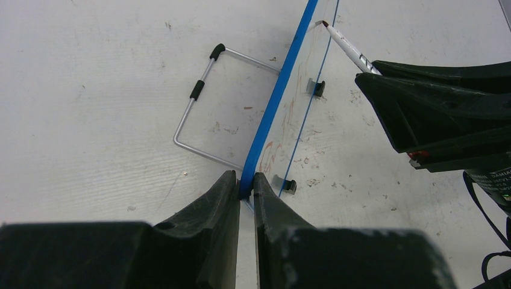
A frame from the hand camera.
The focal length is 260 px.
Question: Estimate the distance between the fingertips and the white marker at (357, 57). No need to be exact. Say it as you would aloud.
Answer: sixteen centimetres

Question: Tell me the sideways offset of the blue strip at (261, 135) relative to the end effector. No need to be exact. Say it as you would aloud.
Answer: one centimetre right

